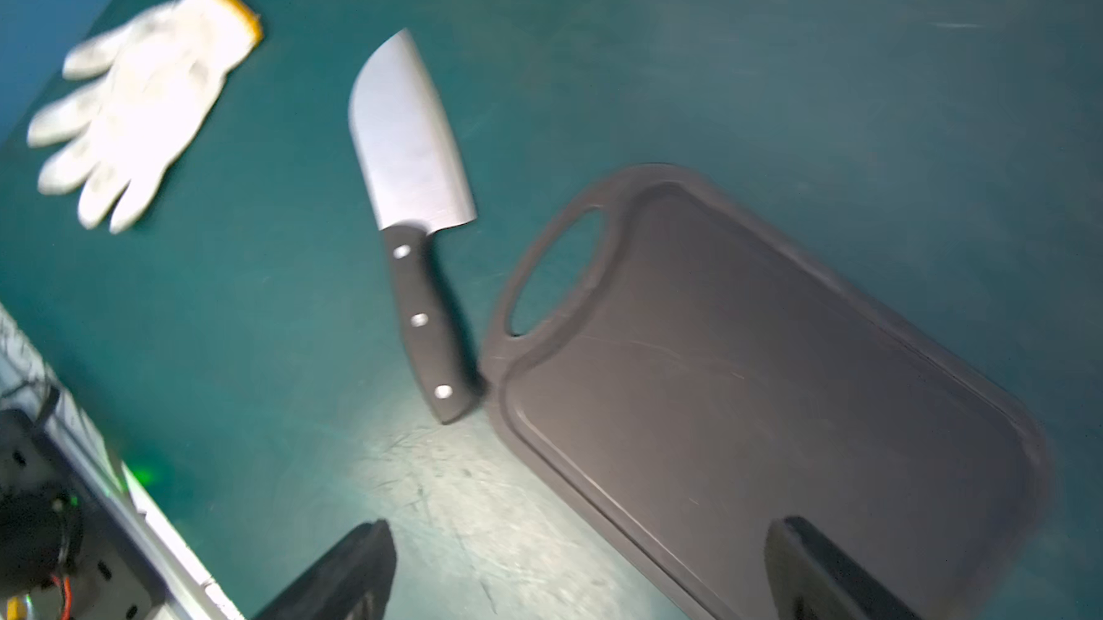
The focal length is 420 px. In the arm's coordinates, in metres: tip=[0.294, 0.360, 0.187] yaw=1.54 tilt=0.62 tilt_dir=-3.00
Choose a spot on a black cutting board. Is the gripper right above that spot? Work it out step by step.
Black cutting board: pixel (716, 395)
Spot straight below the gripper: (608, 459)
Offset right in the image ~ 0.066 m
Offset up in the image ~ 0.037 m
Image right, in the arm's axes = (cos(yaw), sin(yaw)) = (cos(1.54), sin(1.54)) = (0.031, 1.000)
Image up, in the arm's axes = (-sin(yaw), cos(yaw)) = (-1.000, 0.031)
Move = offset right * image right + offset up * image up = 0.066 * (0.031, 1.000) + 0.037 * (-1.000, 0.031) = (-0.035, 0.067) m
Goal = tip + move = (0.294, 0.360) + (-0.035, 0.067) = (0.259, 0.427) m
Distance to move = sqrt((-0.035)**2 + 0.067**2) = 0.076 m
Lined up (within 0.02 m)? 0.076 >= 0.02, so no
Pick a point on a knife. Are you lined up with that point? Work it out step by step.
Knife: pixel (404, 140)
Spot straight below the gripper: (608, 459)
Offset right in the image ~ -0.147 m
Offset up in the image ~ 0.207 m
Image right, in the arm's axes = (cos(yaw), sin(yaw)) = (cos(1.54), sin(1.54)) = (0.031, 1.000)
Image up, in the arm's axes = (-sin(yaw), cos(yaw)) = (-1.000, 0.031)
Move = offset right * image right + offset up * image up = -0.147 * (0.031, 1.000) + 0.207 * (-1.000, 0.031) = (-0.212, -0.141) m
Goal = tip + move = (0.294, 0.360) + (-0.212, -0.141) = (0.082, 0.219) m
Distance to move = sqrt((-0.212)**2 + (-0.141)**2) = 0.255 m
Lined up (within 0.02 m)? 0.255 >= 0.02, so no
